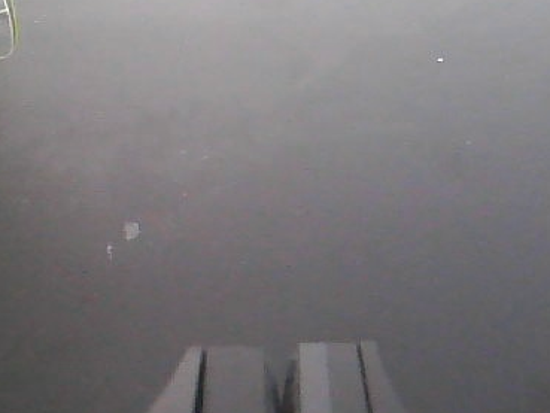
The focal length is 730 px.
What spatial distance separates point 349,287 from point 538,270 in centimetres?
8.8

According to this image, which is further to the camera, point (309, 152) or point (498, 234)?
point (309, 152)

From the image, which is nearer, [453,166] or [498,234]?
[498,234]

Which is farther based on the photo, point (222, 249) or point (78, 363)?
point (222, 249)

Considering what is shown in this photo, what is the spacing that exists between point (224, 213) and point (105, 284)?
75 millimetres

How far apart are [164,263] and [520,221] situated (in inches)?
7.08

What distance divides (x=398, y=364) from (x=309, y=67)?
0.291 metres

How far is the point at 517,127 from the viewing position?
45.0 centimetres

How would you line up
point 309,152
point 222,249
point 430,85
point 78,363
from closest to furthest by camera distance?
point 78,363 < point 222,249 < point 309,152 < point 430,85

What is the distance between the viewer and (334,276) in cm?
34.2

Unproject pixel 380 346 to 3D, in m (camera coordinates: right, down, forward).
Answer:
(0.044, 0.058, 0.306)

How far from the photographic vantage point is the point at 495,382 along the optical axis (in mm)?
285

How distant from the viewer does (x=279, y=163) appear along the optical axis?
427 millimetres

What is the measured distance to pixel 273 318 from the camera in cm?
32.0

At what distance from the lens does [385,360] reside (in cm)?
29.9

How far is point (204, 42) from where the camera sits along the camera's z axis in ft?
1.897

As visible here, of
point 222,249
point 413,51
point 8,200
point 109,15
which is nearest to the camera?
point 222,249

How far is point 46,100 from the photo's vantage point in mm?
503

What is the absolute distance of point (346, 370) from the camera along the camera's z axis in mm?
104

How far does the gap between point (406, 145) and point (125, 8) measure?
0.320m

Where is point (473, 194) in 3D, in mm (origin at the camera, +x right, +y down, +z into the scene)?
(106, -6, 393)

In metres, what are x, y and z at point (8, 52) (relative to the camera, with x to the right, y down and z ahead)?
(-0.206, -0.118, 0.572)

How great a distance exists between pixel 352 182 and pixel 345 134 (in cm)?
5.3
